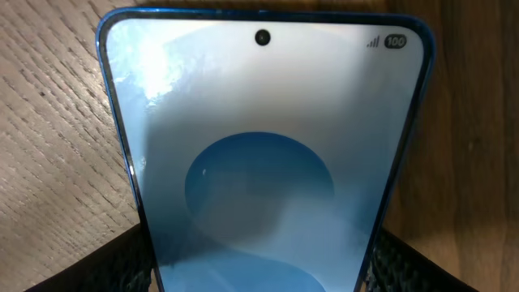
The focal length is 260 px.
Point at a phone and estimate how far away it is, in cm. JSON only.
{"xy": [265, 98], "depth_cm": 6.4}
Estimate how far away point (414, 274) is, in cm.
6.4
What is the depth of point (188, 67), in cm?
6.0
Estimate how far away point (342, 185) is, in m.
0.07
